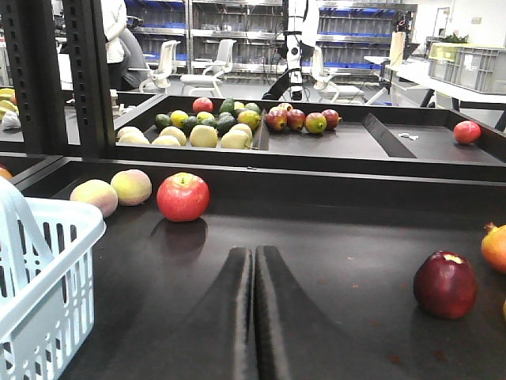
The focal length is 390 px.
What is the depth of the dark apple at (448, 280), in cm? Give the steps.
Real span ≈ 8.5 cm
Edge pixels: (432, 314), (461, 256)
Span in pixels = sqrt((461 - 432)^2 + (314 - 256)^2) = 65 px
Distance = focal length * real span / span in pixels = 390 * 8.5 / 65 = 51.0 cm
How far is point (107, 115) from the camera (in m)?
0.903
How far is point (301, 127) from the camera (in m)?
1.425
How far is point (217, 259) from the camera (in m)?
0.642
